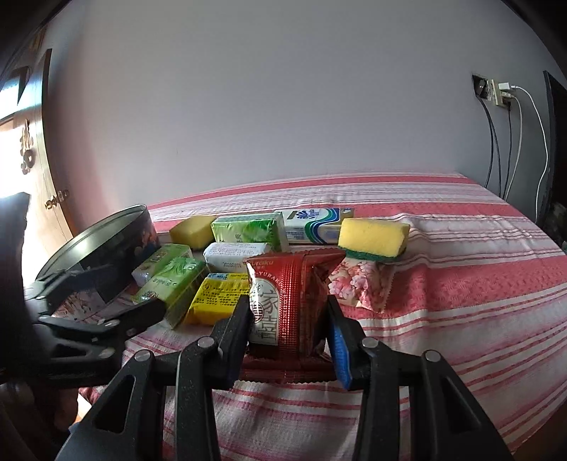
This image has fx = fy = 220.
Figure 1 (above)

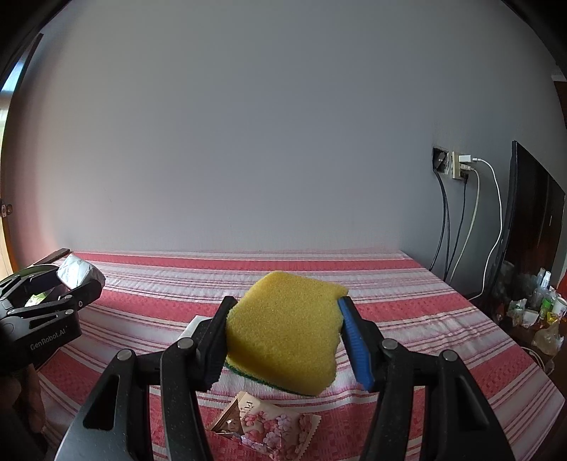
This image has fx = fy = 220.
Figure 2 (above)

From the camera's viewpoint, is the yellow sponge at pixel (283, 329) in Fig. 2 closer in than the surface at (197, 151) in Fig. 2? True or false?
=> true
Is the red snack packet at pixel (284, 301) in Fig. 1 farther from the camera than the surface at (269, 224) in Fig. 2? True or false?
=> false
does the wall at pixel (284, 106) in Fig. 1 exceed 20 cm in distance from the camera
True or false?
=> true
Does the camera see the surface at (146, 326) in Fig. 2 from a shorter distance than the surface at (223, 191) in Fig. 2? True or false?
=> true
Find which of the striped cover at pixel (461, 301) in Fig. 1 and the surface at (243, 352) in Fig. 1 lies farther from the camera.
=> the striped cover at pixel (461, 301) in Fig. 1
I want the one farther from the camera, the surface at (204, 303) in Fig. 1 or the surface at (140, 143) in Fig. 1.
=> the surface at (140, 143) in Fig. 1
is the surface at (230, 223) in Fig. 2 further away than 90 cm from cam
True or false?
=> false
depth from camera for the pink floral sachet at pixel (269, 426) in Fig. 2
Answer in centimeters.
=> 10.6 cm
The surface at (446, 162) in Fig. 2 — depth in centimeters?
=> 48.5 cm
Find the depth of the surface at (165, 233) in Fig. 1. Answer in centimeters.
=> 36.5 cm
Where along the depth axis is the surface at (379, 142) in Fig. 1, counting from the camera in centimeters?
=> 46.3 cm
